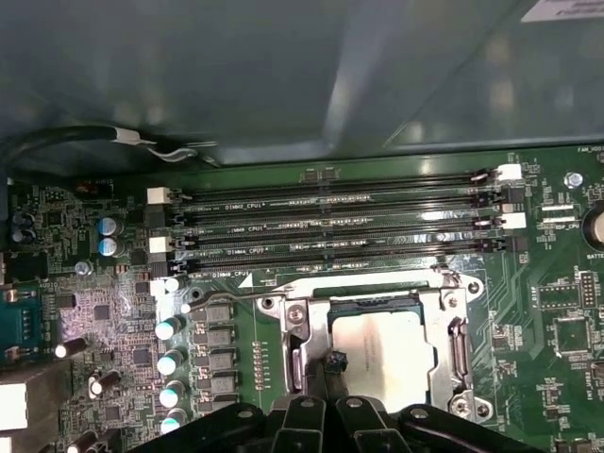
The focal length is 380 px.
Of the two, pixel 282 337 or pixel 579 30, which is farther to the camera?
pixel 282 337

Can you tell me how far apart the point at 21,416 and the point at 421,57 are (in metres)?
0.18

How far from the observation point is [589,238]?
173mm

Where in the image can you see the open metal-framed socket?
[458, 341]

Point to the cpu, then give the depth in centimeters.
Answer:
(392, 354), 16.3 centimeters

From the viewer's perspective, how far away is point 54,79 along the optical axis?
8.9cm

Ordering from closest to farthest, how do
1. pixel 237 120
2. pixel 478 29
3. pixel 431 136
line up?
pixel 478 29
pixel 237 120
pixel 431 136

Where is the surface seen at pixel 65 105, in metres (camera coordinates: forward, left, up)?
(0.104, 0.066, 0.036)

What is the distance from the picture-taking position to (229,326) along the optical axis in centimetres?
16.8

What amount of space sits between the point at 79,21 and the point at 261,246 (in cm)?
11.5

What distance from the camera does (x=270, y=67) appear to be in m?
0.09

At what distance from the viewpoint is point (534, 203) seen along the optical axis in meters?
0.17

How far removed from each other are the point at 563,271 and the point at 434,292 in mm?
65

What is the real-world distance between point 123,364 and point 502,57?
184mm

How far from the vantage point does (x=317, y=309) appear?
0.539 feet

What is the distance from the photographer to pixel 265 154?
0.17 m

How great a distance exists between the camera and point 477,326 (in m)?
0.17

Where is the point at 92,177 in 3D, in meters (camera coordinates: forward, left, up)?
(0.171, 0.096, 0.025)

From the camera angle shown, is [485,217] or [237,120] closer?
[237,120]
